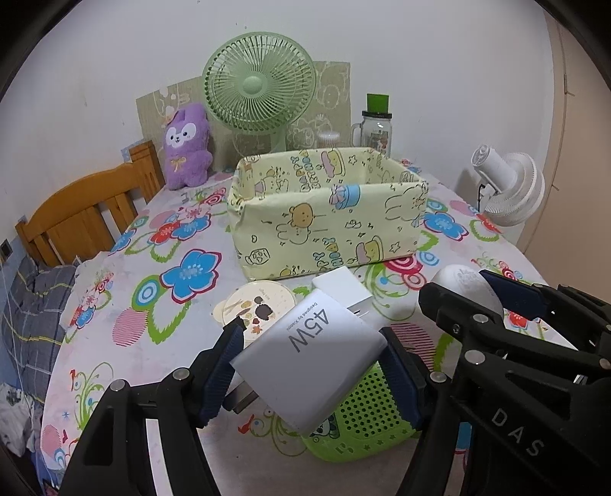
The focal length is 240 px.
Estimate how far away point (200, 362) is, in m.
0.081
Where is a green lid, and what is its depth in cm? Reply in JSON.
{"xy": [378, 103], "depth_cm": 41.8}
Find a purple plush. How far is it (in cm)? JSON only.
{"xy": [187, 145], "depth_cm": 45.2}
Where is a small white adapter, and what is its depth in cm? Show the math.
Pixel: (342, 288)
Edge pixels: (324, 273), (369, 302)
Size in the image = √((369 - 324)² + (302 - 273)²) = 54 px
Physical size ≈ 5.0 cm
Distance from the camera = focal length × physical size / size in the image = 240 × 5.0 / 54 = 22.2 cm
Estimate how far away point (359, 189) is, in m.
0.192
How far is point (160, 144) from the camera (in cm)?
50.5
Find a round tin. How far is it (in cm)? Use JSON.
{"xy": [256, 305], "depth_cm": 21.7}
